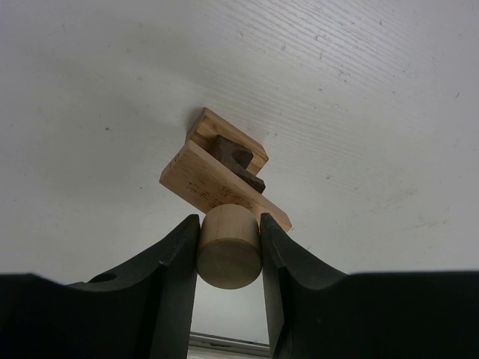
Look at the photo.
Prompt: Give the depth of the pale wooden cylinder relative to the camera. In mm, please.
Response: roughly 128mm

